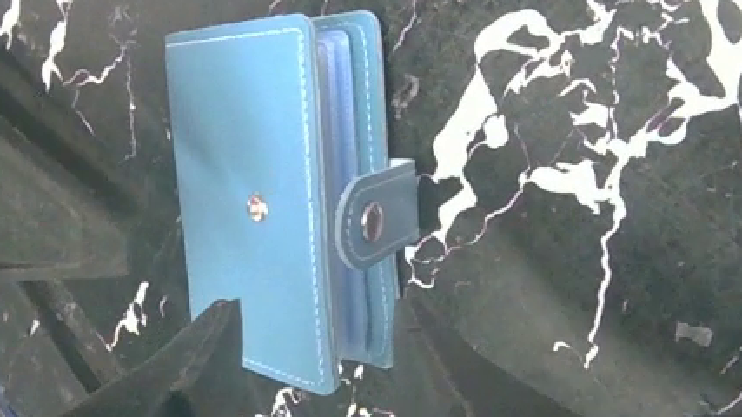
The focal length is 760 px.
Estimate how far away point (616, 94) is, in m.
0.176
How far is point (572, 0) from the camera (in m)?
0.179
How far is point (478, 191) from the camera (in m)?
0.202
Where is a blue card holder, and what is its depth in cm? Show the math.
Location: (296, 195)
Edge pixels: (279, 18), (319, 391)
Span in the image = sqrt((319 - 279)^2 + (391 - 18)^2) = 375 px
Physical span: about 10.4 cm
Depth = focal length * physical span / span in the image = 760 * 10.4 / 375 = 21.1 cm
